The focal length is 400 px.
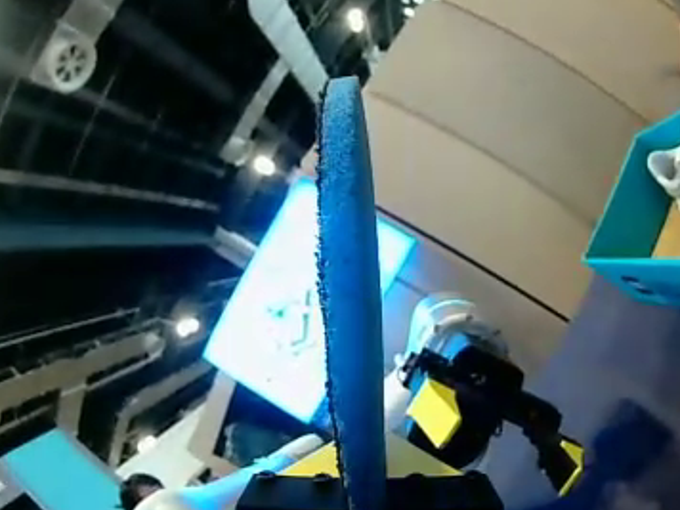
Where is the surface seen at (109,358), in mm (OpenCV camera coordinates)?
(-3561, 1494, 5305)

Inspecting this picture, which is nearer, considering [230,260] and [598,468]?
[598,468]

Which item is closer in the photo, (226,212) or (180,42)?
(180,42)

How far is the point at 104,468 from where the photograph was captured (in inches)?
86.96

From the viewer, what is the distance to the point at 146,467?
2811 mm

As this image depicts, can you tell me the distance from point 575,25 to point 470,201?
1352 mm

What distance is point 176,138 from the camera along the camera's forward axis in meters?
4.974

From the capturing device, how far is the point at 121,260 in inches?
196.14

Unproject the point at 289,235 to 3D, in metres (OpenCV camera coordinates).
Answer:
(-0.247, -0.094, 1.952)

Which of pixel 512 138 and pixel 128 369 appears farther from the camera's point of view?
pixel 128 369

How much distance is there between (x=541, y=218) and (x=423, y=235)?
27.31 inches

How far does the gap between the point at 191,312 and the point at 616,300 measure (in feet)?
21.166

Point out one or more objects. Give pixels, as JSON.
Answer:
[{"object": "insole", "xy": [344, 256]}]

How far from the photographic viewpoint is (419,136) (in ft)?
6.965

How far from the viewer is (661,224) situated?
0.607m

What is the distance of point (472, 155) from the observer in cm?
209.4

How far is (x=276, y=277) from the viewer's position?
1938 mm

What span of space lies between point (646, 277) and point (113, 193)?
5.247 meters
